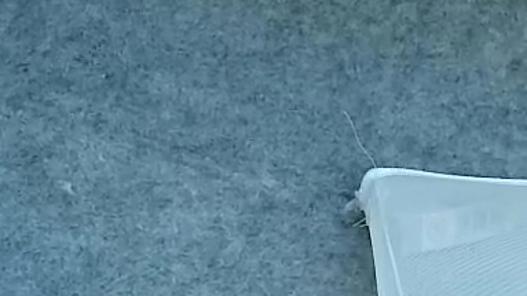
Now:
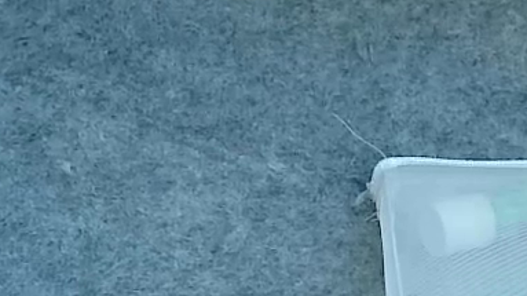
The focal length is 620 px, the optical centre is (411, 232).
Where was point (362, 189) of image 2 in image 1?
[351, 200]
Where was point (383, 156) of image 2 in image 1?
[372, 166]
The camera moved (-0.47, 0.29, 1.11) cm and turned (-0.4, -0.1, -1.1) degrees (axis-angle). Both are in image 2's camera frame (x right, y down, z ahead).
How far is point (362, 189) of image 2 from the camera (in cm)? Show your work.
Match in image 1: (351, 200)
Lens distortion: small
Without the rotation = (351, 200) rotated by (0.4, 0.1, 1.1) degrees = (353, 195)
Disparity in x = 353 - 362 = -9 px, too small to triangulate
Depth ~ 26.6 cm
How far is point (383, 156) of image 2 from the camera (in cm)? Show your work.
Match in image 1: (372, 166)
Lens distortion: small
Without the rotation = (372, 166) rotated by (0.4, 0.1, 1.1) degrees = (374, 161)
Disparity in x = 374 - 383 = -9 px, too small to triangulate
Depth ~ 26.7 cm
